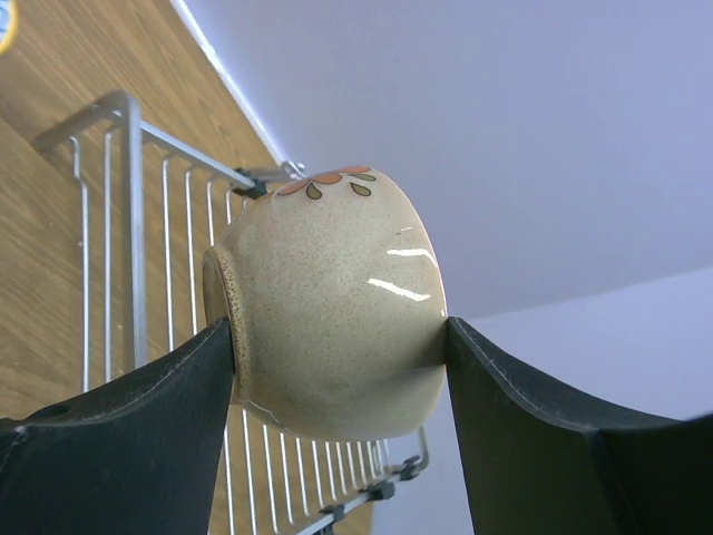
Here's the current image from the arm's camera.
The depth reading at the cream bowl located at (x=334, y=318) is 13 centimeters.
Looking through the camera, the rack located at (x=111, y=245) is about 33 centimeters away.
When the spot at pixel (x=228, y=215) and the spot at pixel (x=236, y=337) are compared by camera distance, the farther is the spot at pixel (x=228, y=215).
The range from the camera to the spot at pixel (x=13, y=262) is 27 centimeters.
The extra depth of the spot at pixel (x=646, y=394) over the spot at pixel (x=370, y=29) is 8 centimeters.
